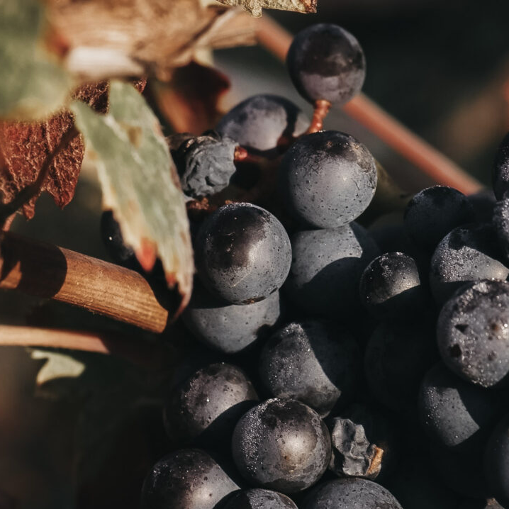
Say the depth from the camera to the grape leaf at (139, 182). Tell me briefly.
About 129 millimetres from the camera.
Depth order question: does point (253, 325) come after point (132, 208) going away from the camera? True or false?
True.
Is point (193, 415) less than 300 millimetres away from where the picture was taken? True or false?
True.
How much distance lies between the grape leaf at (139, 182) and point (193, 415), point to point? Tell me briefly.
Best guess: 38 millimetres.
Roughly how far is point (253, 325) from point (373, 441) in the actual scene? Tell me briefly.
I get 25 millimetres.
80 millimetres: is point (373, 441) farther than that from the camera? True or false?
True.
